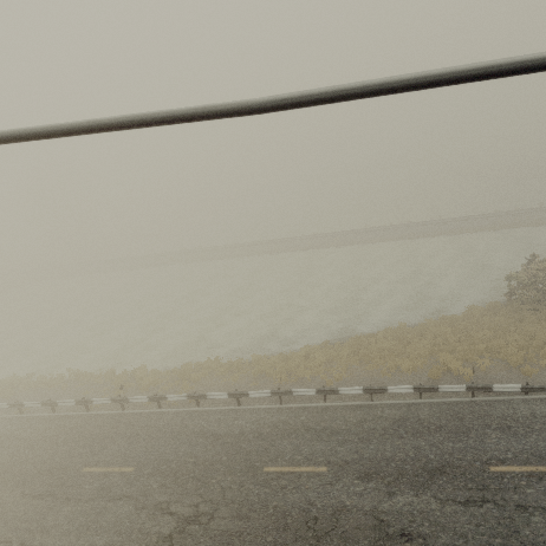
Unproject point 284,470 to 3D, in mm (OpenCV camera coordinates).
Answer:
(431, 6834, 13288)

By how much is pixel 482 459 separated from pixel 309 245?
34.1m

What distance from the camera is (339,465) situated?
13.0 m

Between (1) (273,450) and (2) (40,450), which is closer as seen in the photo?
(1) (273,450)

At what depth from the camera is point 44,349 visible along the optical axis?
31019 millimetres

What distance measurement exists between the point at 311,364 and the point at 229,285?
20587 mm

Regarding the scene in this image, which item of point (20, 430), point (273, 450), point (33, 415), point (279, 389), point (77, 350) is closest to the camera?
point (273, 450)

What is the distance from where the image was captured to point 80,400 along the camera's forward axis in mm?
19287

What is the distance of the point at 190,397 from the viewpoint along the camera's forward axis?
1781cm

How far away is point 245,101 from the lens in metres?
1.91

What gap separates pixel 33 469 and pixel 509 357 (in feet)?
67.8

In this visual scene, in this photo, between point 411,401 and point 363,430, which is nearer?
point 363,430

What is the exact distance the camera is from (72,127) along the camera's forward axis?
2.18 meters

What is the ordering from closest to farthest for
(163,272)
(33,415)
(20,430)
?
(20,430) < (33,415) < (163,272)

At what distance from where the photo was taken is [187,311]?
33460mm

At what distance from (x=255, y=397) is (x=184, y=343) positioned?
10.4 meters

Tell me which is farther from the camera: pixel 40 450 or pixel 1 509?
pixel 40 450

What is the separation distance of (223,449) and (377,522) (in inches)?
251

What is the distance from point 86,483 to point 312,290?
21.4 m

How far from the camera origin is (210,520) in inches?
477

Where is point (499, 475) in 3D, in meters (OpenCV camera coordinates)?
(6.95, 6.19, 11.31)
